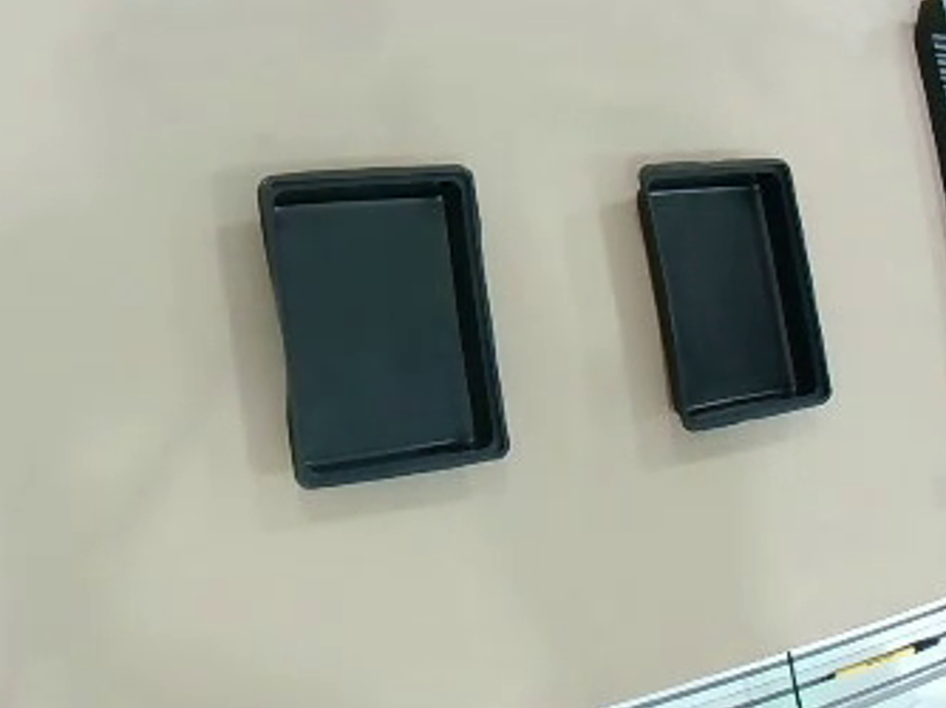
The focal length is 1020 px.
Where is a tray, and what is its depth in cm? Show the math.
Position in the image: (375, 259)
Opposite edges: (363, 171), (402, 474)
Span in the image = √((402 - 363)² + (474 - 171)²) = 305 px
Actual span ≈ 18.9 cm
Distance = focal length × actual span / span in the image = 1020 × 18.9 / 305 = 63.2 cm
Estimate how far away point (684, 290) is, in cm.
73.2
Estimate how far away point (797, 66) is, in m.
0.780
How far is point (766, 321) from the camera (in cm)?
76.0
